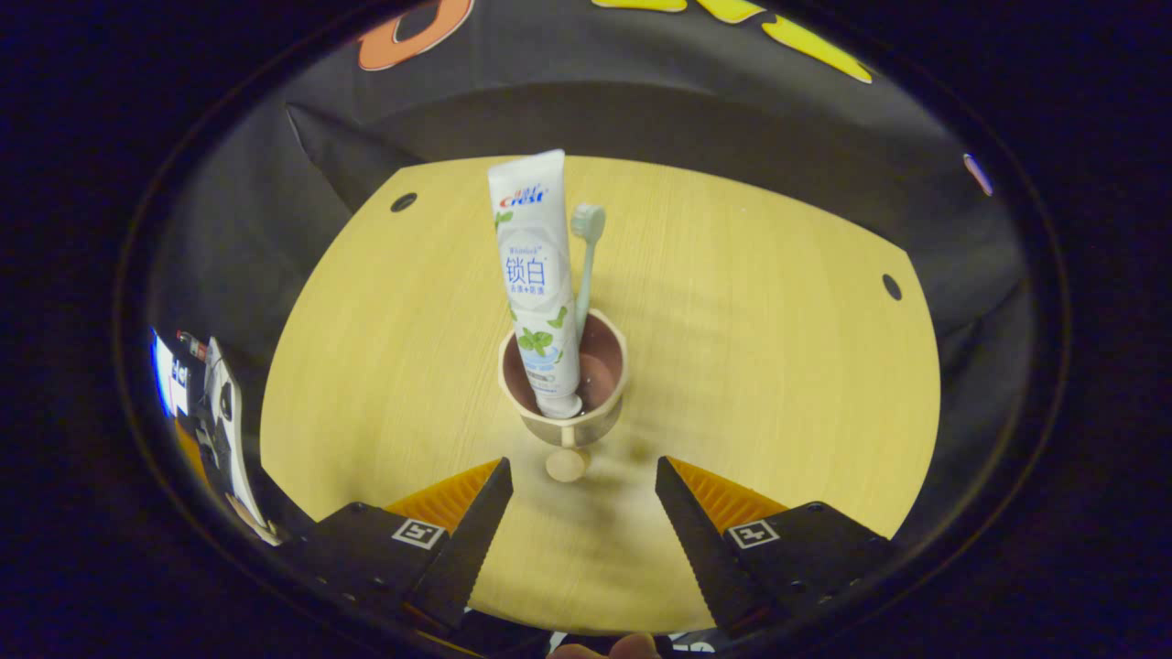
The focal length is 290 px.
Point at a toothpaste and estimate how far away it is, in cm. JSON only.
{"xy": [526, 190], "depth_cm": 11.2}
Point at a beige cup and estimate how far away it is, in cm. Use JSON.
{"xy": [608, 344], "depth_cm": 17.6}
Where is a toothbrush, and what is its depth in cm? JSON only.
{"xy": [588, 222], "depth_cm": 13.4}
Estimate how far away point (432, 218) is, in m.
0.34
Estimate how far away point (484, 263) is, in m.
0.30
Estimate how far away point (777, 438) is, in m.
0.21
